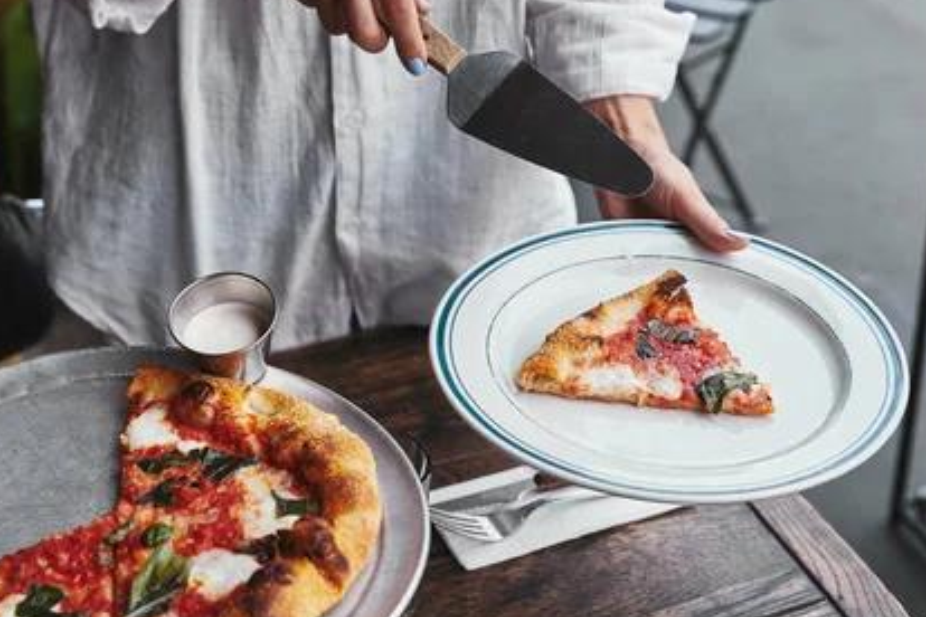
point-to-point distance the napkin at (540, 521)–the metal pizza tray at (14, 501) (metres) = 0.4
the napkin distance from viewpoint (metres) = 1.4
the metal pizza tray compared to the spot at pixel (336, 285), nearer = metal pizza tray
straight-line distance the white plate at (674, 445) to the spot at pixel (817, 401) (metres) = 0.1
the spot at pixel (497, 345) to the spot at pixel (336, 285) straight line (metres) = 0.3
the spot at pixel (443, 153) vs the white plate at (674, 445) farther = spot at pixel (443, 153)
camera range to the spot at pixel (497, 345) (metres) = 1.4
